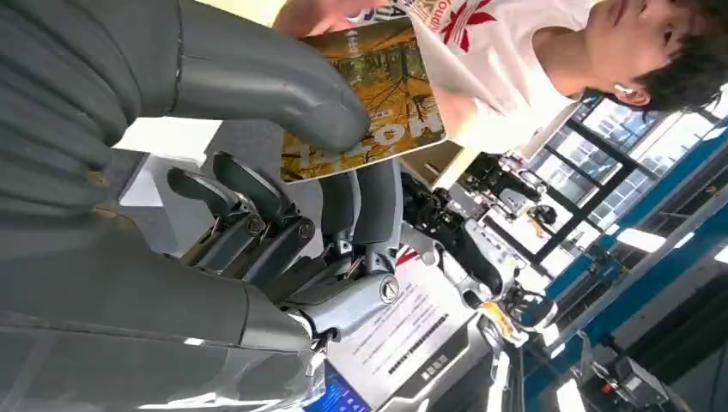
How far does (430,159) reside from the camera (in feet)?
8.37

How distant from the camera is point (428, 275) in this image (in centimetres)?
716.4

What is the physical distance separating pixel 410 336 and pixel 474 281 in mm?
5653

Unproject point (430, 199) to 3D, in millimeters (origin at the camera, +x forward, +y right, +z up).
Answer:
(2079, 368, 52)

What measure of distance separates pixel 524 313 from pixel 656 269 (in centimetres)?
228.7

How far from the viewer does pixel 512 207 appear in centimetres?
385.6

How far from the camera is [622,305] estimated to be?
342.2 cm

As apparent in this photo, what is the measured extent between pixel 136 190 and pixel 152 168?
0.12 m

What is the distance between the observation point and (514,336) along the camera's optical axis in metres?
1.88

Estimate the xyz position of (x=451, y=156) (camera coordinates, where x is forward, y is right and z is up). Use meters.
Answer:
(2.468, 0.580, 0.347)

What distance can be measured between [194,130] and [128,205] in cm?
125.2

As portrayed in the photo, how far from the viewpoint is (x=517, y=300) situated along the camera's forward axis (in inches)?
75.84

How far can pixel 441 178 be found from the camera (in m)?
2.48

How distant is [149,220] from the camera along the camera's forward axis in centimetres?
179.3
